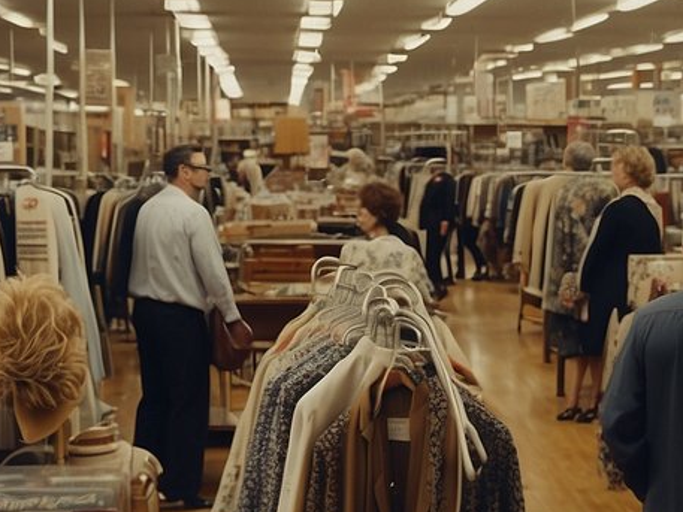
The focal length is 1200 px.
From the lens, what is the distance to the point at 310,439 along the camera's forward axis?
8.71 ft

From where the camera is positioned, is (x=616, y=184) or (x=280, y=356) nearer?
(x=280, y=356)

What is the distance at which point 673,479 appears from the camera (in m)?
2.91

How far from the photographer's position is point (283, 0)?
48.7 feet

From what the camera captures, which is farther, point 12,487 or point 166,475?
point 166,475

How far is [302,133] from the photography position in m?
15.0

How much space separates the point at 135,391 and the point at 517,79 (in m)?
20.8

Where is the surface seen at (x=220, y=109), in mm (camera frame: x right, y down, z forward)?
(-2617, -3210, 27106)

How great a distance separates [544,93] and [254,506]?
10972 millimetres

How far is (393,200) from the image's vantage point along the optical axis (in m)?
6.76

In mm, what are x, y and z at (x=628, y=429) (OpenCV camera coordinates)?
(740, 447, 3028)

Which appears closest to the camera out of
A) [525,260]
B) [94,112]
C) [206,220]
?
[206,220]

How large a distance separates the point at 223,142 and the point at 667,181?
11.7m

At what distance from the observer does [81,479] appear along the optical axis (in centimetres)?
292

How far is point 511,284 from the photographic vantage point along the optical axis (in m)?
15.7

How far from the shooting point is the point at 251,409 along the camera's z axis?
4.46 m

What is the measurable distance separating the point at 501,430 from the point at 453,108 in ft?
49.8

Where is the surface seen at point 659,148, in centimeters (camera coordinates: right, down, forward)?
(332, -112, 1230)

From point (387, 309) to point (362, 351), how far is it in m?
0.12

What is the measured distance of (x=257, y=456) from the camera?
10.9 ft

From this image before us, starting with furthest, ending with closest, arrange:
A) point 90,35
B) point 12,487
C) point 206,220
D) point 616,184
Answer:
point 90,35 > point 616,184 > point 206,220 > point 12,487

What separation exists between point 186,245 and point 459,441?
12.1 feet

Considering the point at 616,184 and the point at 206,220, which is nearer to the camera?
the point at 206,220
